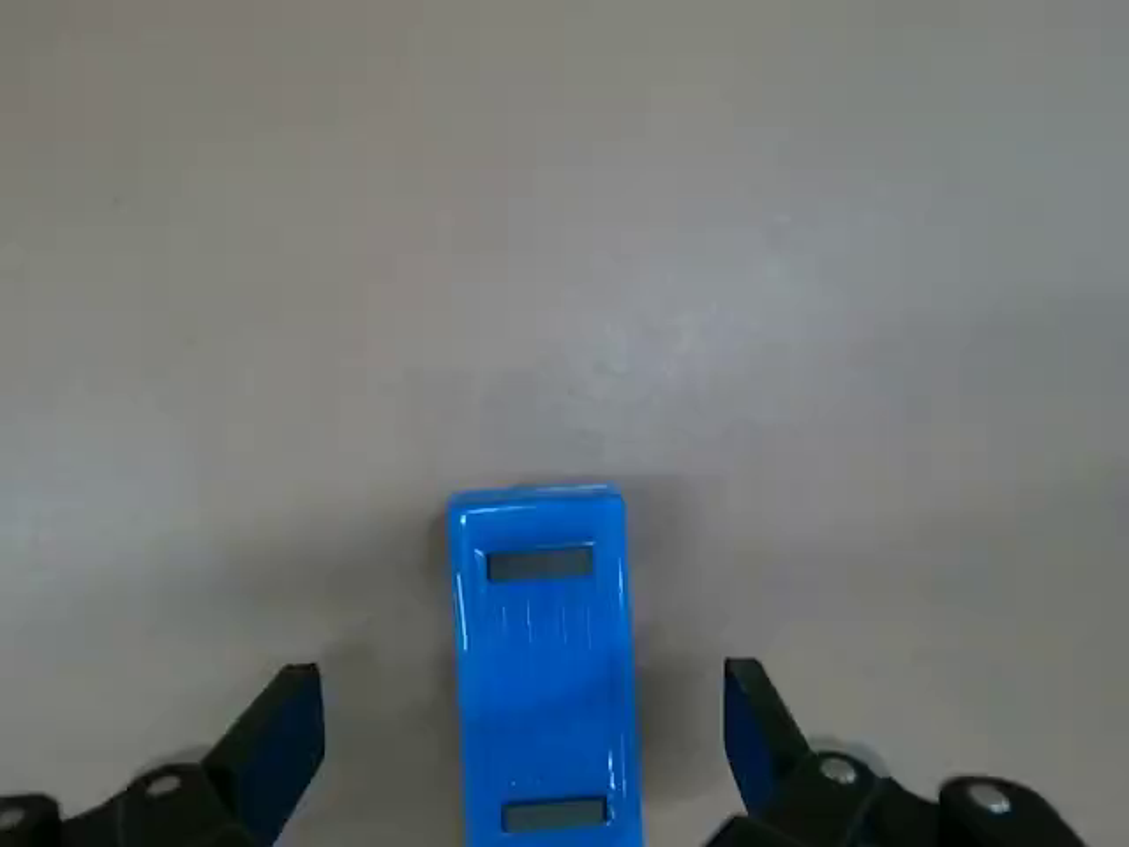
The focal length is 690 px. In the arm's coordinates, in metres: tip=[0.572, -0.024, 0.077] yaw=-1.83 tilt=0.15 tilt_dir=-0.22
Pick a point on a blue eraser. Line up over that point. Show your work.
Blue eraser: at (535, 636)
Going straight down, the gripper lands at: (538, 623)
Gap right in the picture ≈ 0.000 m
Gap up in the picture ≈ -0.003 m
Picture right, in the arm's axes = (cos(yaw), sin(yaw)) = (cos(-1.83), sin(-1.83)) = (-0.256, -0.967)
Picture up, in the arm's axes = (-sin(yaw), cos(yaw)) = (0.967, -0.256)
Move = gap right × picture right + gap up × picture up = 0.000 × (-0.256, -0.967) + (-0.003) × (0.967, -0.256) = (-0.003, 0.001) m
Goal = tip + move = (0.572, -0.024) + (-0.003, 0.001) = (0.569, -0.023) m
Distance to move = √((-0.003)² + 0.001²) = 0.003 m
Lined up already (within 0.02 m)? 0.003 < 0.02, so yes
